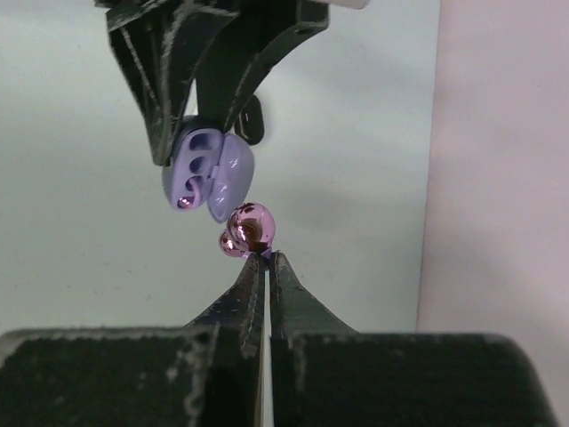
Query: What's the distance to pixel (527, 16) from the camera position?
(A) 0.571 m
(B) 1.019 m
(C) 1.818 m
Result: A
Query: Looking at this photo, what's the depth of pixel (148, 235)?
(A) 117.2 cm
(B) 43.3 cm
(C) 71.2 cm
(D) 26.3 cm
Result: B
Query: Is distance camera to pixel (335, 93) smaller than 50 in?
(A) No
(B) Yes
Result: B
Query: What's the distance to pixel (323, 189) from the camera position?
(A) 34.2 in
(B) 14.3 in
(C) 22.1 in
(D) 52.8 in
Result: C
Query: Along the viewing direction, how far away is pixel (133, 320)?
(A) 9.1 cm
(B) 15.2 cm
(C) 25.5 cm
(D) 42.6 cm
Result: D
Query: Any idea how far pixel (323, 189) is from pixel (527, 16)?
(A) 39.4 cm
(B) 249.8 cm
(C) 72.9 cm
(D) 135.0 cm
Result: A
